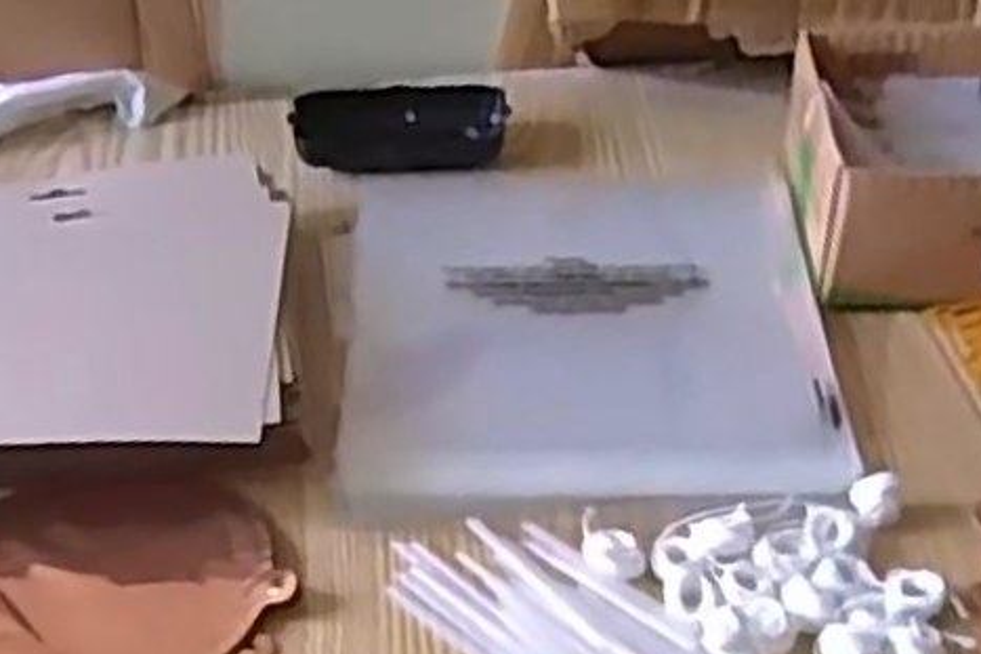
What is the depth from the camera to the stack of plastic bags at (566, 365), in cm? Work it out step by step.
Edges: (334, 454), (852, 424)
Real size parallel to the image plane: about 22.8 cm
Apparent size = sqrt((852 - 334)^2 + (454 - 424)^2) = 519 px
Focal length: about 1470 px
Distance = focal length * real size / apparent size = 1470 * 22.8 / 519 = 64.6 cm
